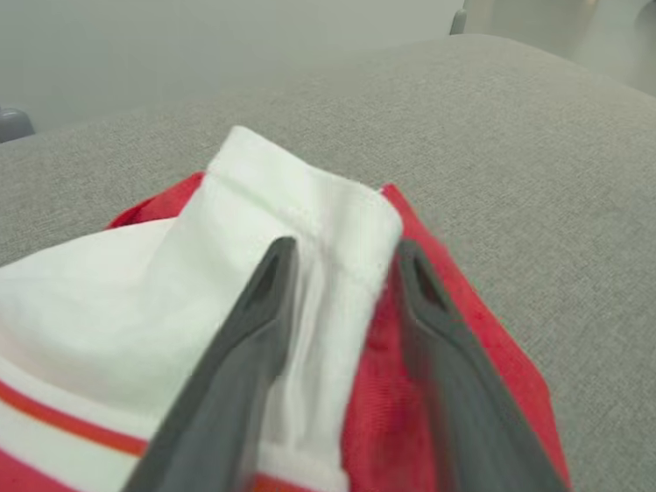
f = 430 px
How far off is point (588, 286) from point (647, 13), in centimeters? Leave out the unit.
307.8
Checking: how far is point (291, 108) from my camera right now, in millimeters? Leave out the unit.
336
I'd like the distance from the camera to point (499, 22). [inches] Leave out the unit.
77.5
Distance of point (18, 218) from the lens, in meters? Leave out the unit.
0.221
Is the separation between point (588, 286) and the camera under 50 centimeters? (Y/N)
Y.
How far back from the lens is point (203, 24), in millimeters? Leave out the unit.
628
